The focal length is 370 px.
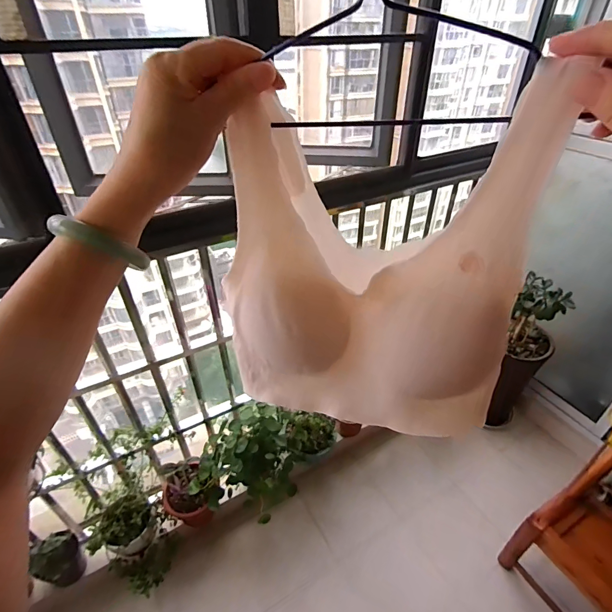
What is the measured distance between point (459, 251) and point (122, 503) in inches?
54.25

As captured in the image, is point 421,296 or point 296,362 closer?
point 421,296

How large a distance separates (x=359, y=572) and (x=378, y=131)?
5.121 feet

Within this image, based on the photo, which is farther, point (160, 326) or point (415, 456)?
point (415, 456)

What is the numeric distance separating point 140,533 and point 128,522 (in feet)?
0.173

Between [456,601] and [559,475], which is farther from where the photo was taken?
[559,475]

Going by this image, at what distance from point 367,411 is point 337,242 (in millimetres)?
165

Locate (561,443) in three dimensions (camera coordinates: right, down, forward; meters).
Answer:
(1.124, 0.605, 1.634)

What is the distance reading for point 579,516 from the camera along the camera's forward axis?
1143 mm

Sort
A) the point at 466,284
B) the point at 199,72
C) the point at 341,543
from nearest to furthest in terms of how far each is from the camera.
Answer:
1. the point at 199,72
2. the point at 466,284
3. the point at 341,543

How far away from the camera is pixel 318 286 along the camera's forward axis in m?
0.332

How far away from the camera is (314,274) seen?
0.325 metres

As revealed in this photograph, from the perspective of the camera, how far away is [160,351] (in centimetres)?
106.6

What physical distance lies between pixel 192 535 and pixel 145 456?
1.126 ft

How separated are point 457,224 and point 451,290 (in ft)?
0.167

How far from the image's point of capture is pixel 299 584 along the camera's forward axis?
137.6 cm

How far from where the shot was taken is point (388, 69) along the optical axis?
1.065 metres

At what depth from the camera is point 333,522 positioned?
148.8 centimetres

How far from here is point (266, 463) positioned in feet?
4.219

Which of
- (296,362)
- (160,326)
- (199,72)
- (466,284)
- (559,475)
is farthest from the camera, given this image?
(559,475)

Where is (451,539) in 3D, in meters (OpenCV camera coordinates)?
(0.541, 0.869, 1.383)

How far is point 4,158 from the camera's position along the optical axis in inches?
28.28

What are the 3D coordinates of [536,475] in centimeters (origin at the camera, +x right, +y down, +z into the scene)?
(102.8, 75.7, 165.7)
